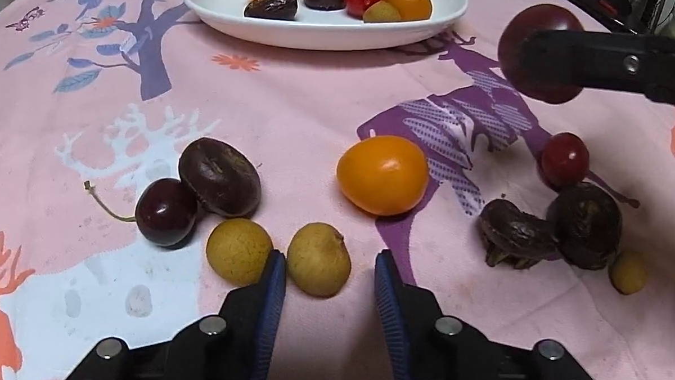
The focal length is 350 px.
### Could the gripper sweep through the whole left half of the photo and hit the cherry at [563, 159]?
no

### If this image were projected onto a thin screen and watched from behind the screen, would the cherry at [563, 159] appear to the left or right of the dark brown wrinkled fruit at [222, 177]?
left

